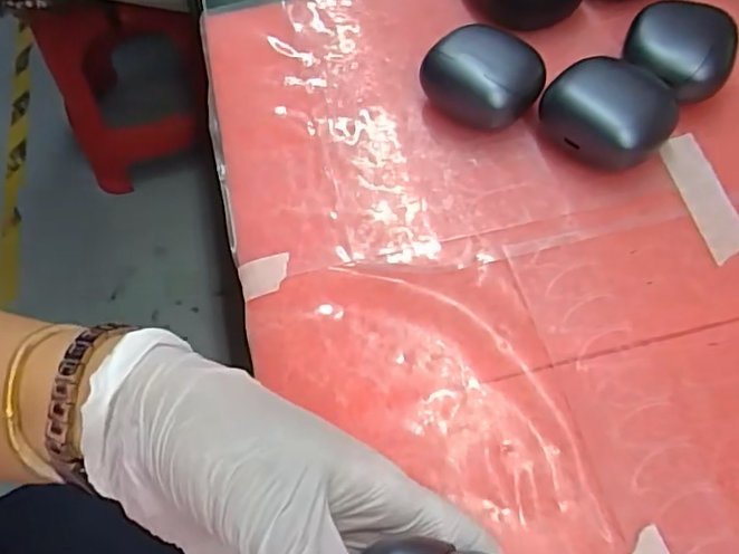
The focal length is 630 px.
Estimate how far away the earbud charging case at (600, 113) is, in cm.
29.8
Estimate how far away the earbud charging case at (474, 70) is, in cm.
31.4
